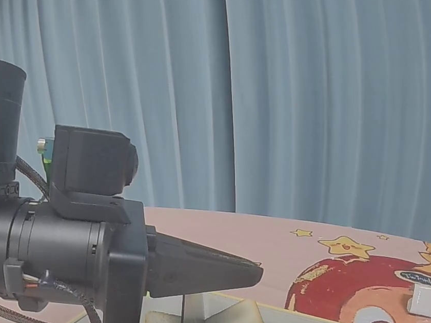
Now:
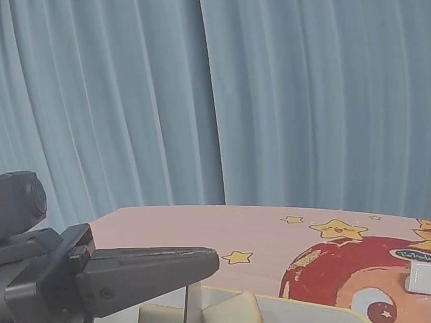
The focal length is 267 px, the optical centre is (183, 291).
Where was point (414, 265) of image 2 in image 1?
[417, 287]
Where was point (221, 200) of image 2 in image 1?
[233, 208]
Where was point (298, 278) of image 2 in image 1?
[304, 291]
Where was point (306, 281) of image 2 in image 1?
[311, 294]
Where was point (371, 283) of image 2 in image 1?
[374, 302]
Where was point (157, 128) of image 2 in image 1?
[174, 131]
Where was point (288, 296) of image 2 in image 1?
[293, 308]
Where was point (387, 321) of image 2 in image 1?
out of view
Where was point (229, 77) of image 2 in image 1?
[249, 86]
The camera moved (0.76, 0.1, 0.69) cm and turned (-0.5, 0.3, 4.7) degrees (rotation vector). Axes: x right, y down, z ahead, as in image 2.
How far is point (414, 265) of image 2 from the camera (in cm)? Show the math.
In image 1: (417, 287)
Lens distortion: too large to triangulate
Depth by eye: about 19.7 cm
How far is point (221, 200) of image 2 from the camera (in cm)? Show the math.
In image 1: (233, 208)
Lens distortion: small
Corrected for the turn = (233, 208) rotated by (0.5, -0.3, -4.7) degrees = (225, 202)
Disparity in x = 225 - 221 = 4 px, too small to triangulate
Depth by eye: about 106.1 cm
